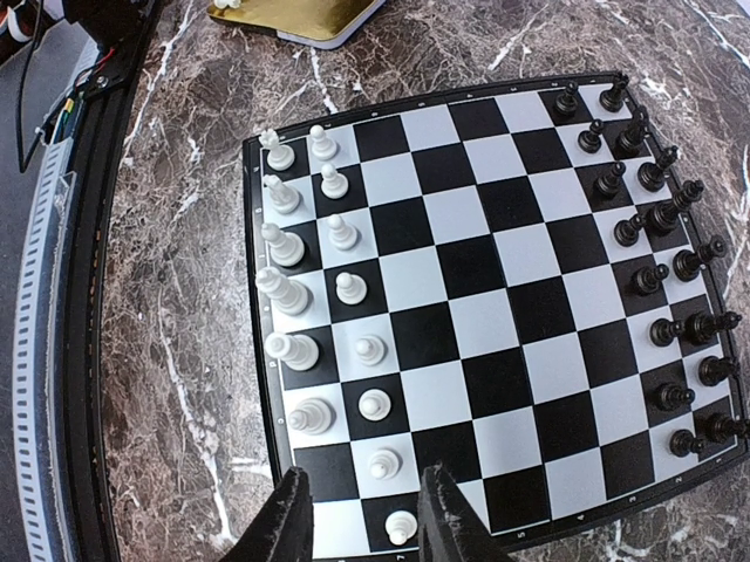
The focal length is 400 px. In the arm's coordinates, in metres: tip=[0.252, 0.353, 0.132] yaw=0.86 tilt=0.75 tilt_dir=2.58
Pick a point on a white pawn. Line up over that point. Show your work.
White pawn: pixel (402, 526)
Where the gripper would land: (395, 444)
Offset right in the picture: about 0.004 m
Offset up in the picture: about -0.043 m
Picture right, in the arm's axes = (cos(yaw), sin(yaw)) = (cos(0.86), sin(0.86)) = (0.652, 0.758)
Picture up, in the arm's axes = (-sin(yaw), cos(yaw)) = (-0.758, 0.652)
Move = offset right * picture right + offset up * picture up = 0.004 * (0.652, 0.758) + (-0.043) * (-0.758, 0.652) = (0.035, -0.025) m
Goal = tip + move = (0.252, 0.353) + (0.035, -0.025) = (0.287, 0.328) m
Distance to move = sqrt(0.035^2 + (-0.025)^2) = 0.043 m
Lined up before the move (within 0.02 m)? 0.043 >= 0.02, so no
